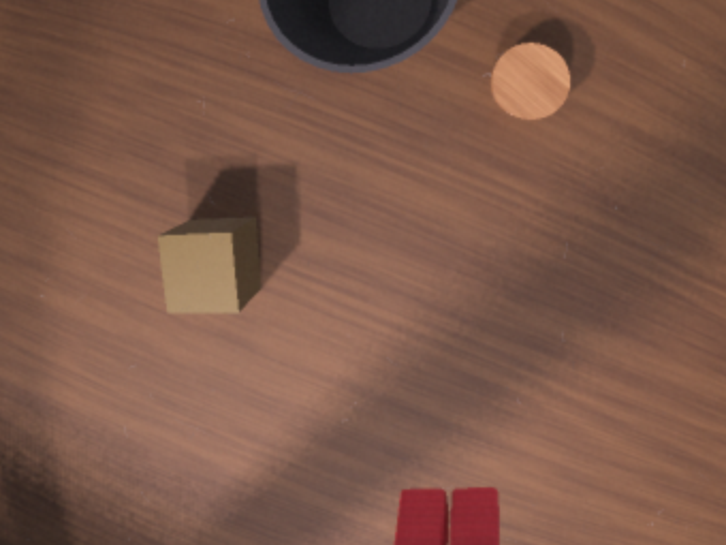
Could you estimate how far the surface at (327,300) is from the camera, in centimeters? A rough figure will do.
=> approx. 37 centimeters
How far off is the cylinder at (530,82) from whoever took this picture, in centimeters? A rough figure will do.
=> approx. 30 centimeters
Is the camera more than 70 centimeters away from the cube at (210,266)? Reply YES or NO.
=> NO
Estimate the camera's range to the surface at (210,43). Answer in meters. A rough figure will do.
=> approx. 0.34 meters
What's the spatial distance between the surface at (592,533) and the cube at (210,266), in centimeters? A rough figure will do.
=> approx. 29 centimeters
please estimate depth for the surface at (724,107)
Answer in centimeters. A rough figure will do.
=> approx. 31 centimeters
